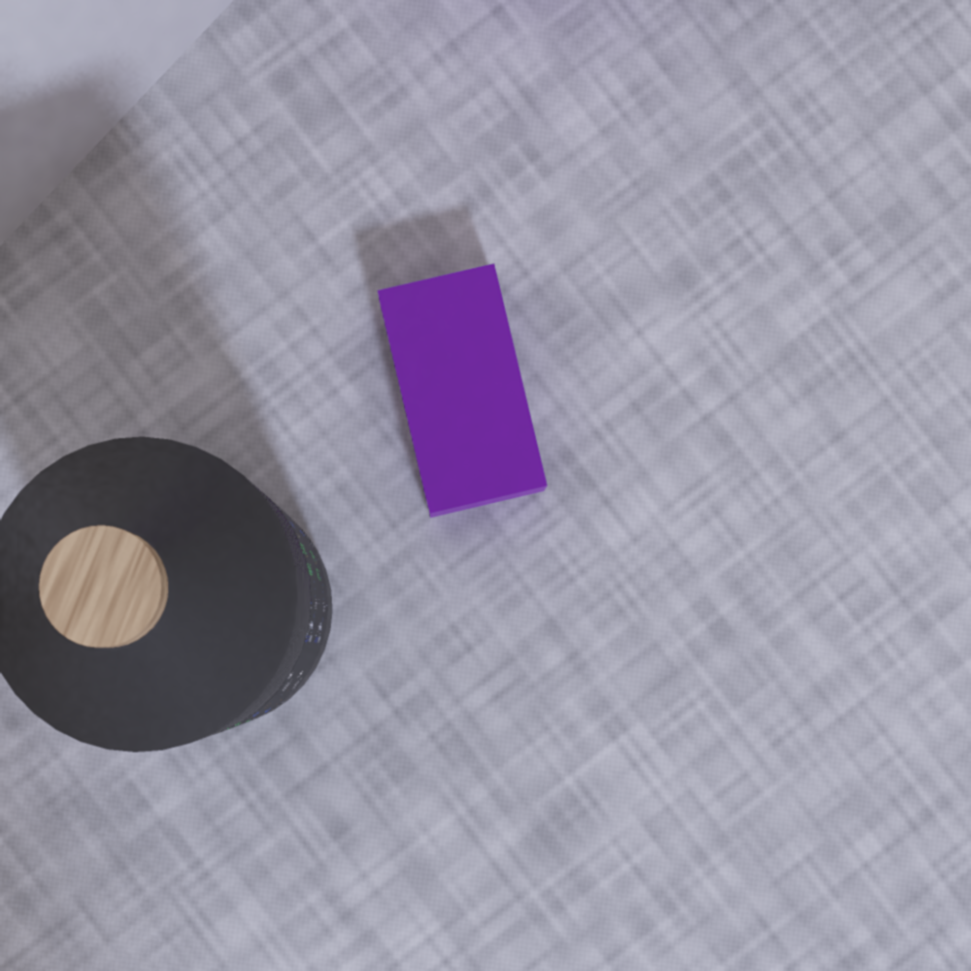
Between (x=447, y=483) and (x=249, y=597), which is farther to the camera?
(x=447, y=483)

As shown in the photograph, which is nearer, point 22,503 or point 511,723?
point 22,503

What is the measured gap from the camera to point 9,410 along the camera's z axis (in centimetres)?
92.1

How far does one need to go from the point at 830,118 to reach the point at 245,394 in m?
0.245

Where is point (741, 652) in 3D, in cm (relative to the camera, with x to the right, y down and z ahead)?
(9.6, 6.3, 92.0)

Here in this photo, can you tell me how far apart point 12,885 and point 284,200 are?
27.4cm

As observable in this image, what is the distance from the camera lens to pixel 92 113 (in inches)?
35.12

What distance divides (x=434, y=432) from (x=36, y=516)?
0.826 feet

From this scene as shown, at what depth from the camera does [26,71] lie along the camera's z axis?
0.794m

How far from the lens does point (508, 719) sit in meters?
0.917

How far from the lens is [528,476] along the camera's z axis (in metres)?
0.893

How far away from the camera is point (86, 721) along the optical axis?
2.200ft

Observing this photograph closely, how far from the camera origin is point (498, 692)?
91.7cm

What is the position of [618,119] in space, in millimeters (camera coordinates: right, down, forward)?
(50, -139, 933)

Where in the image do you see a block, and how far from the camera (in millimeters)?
(462, 390), 894 millimeters

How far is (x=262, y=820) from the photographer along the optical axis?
913mm
